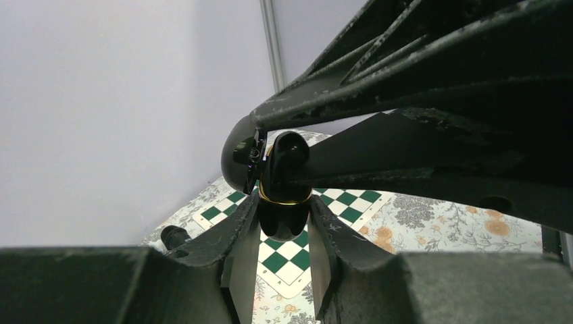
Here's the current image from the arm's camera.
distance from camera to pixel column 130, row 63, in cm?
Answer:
55.5 cm
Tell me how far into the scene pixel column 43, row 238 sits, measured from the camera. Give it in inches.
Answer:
19.4 in
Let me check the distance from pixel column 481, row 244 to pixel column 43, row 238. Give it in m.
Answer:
0.761 m
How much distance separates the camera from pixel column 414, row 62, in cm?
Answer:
7.7 cm
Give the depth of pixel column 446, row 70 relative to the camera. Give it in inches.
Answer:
2.9 in
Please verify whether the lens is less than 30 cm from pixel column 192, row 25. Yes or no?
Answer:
no
